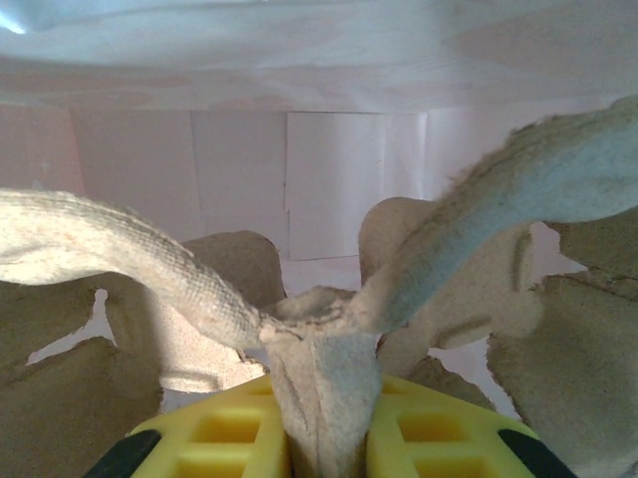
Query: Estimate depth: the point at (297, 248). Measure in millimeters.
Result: 299 millimeters
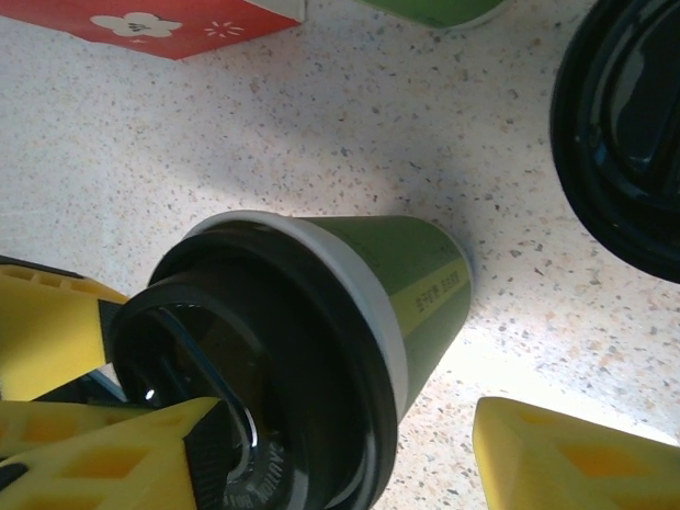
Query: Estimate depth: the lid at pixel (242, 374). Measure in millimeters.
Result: 100 millimeters
